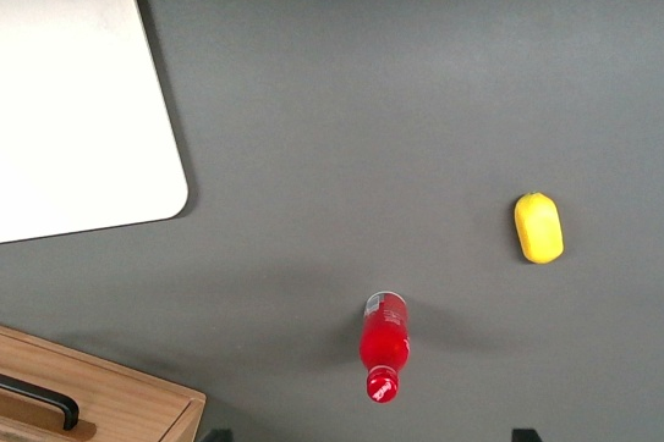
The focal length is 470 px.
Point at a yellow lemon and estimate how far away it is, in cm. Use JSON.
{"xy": [538, 227], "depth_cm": 51.4}
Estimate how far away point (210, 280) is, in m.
0.577
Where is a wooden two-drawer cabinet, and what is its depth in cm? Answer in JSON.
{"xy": [87, 423], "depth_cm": 50.2}
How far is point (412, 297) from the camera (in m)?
0.586
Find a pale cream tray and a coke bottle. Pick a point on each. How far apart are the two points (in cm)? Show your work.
Pale cream tray: at (73, 119), depth ≈ 51.6 cm
Coke bottle: at (385, 344), depth ≈ 46.0 cm
Offset in the image plane ≈ 42.2 cm
Depth offset = 51.6 - 46.0 = 5.6 cm
Distance = sqrt(offset in the image plane^2 + depth offset^2) = sqrt(42.2^2 + 5.6^2) = 42.6 cm
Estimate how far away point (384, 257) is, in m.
0.570
